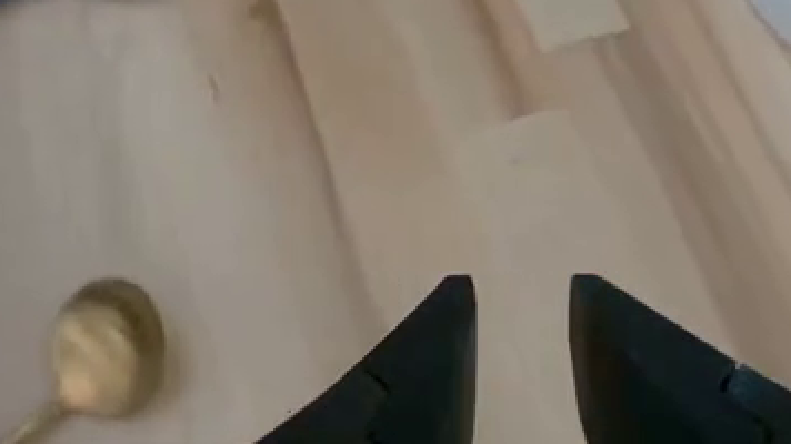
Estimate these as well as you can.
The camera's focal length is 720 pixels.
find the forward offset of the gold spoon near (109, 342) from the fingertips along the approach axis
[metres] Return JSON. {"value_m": 0.082}
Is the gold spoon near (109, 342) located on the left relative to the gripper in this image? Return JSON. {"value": true}
